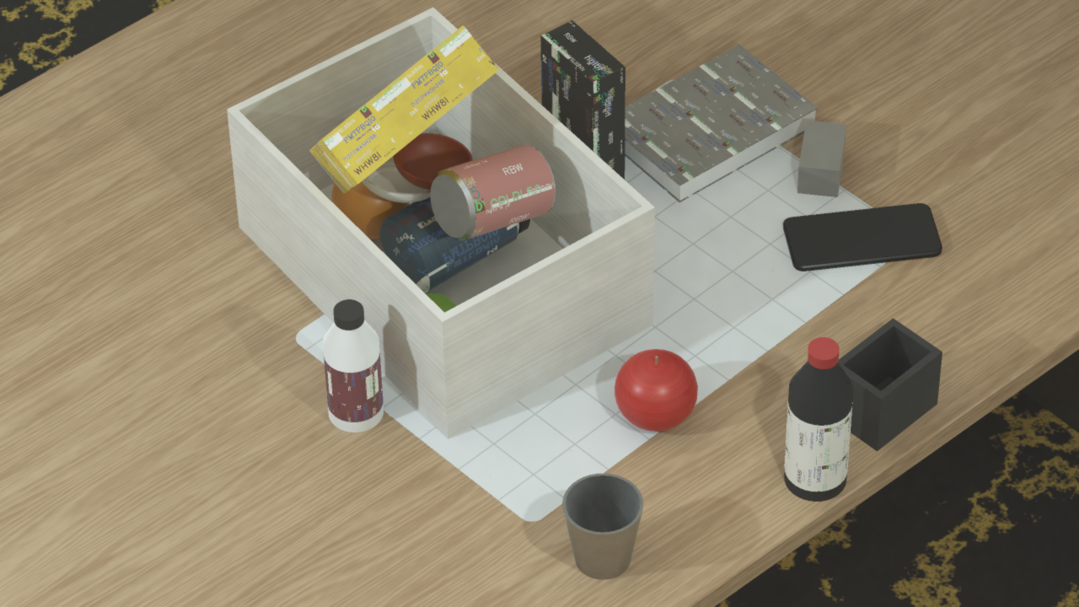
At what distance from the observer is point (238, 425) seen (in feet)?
11.800

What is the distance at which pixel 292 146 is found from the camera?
12.323ft

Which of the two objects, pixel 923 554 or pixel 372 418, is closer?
pixel 372 418

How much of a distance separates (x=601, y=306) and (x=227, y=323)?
0.395 metres

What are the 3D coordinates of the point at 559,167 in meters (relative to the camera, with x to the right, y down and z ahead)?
(0.020, -0.140, 3.680)

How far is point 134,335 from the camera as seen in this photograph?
368.5 centimetres

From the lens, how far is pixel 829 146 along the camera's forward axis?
381.1 cm

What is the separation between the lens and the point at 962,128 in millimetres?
3885

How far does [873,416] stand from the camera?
353.1 cm

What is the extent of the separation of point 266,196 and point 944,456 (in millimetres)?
1251

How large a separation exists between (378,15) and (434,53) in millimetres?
498

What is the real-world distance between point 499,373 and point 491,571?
21.7cm

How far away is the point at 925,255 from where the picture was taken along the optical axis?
147.35 inches

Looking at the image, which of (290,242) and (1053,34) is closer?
(290,242)

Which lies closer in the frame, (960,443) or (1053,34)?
(1053,34)

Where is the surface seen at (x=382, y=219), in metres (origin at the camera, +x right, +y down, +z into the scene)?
(-0.164, -0.087, 3.723)

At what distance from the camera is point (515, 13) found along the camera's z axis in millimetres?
4025
